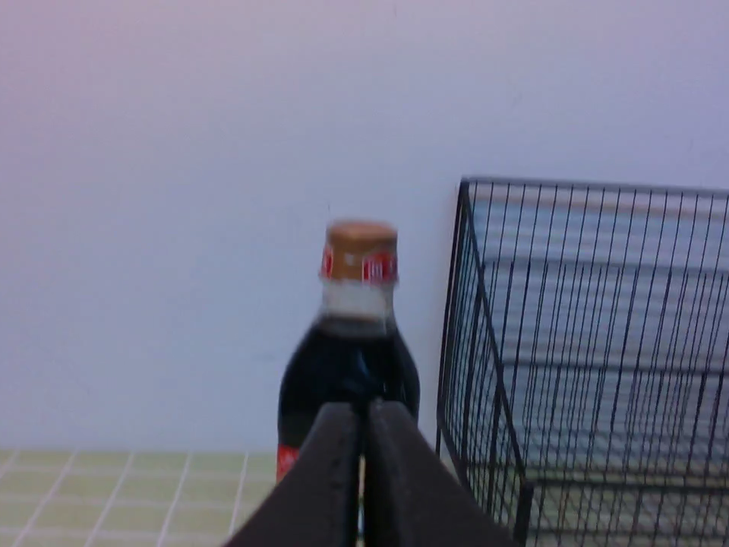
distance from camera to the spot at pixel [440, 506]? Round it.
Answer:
About 3 inches.
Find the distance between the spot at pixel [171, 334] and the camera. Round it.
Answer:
That's 22 inches.
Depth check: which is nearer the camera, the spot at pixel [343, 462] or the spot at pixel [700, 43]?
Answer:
I'd say the spot at pixel [343, 462].
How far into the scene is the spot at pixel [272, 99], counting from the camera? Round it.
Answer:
I'd estimate 21 inches.
